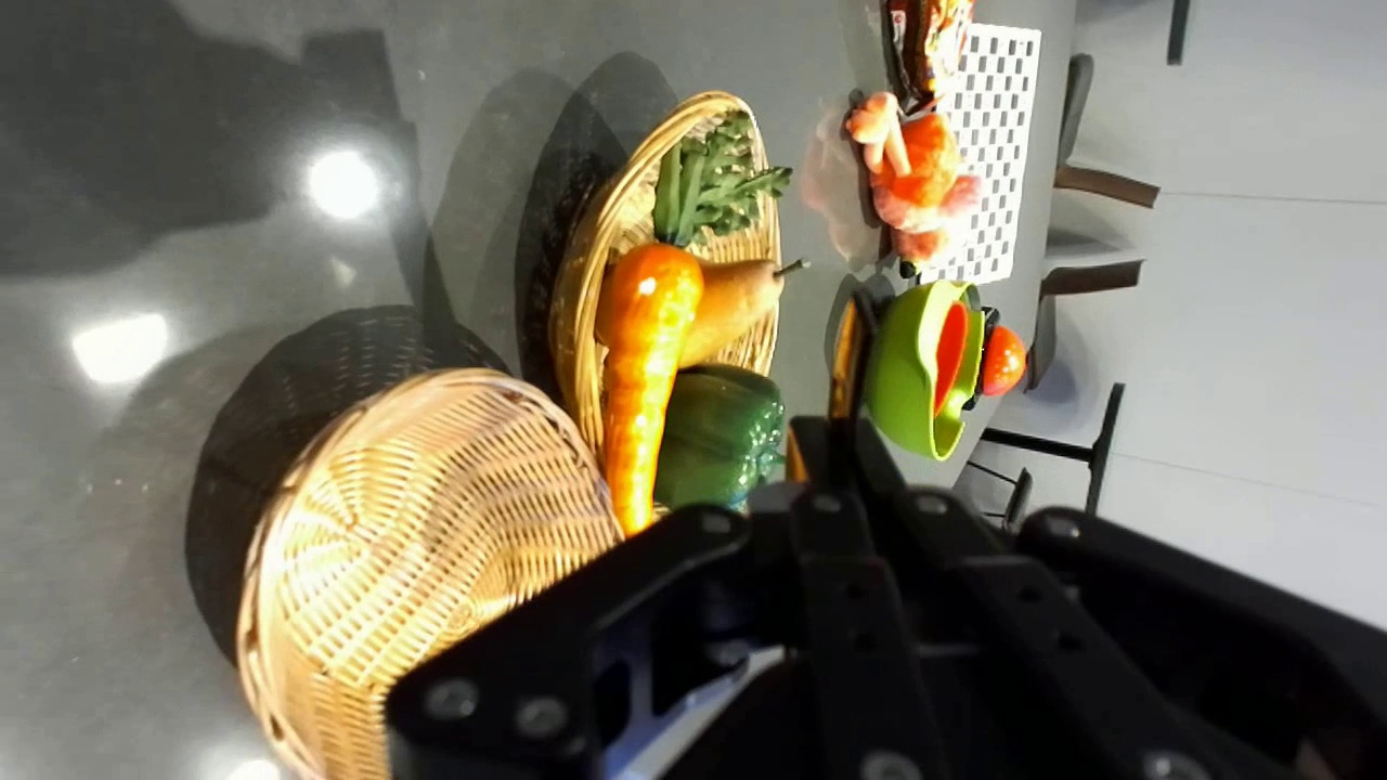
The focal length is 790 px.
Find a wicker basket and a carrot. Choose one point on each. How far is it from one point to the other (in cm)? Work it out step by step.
Wicker basket: at (440, 507), depth ≈ 34.4 cm
Carrot: at (652, 290), depth ≈ 34.1 cm
Offset in the image plane ≈ 13.1 cm
Depth offset = 34.4 - 34.1 = 0.3 cm
Straight-line distance = √(offset in the image plane² + depth offset²) = √(13.1² + 0.3²) = 13.1 cm
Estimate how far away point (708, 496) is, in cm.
40.0
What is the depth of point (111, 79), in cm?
22.5
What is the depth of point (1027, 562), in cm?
10.5
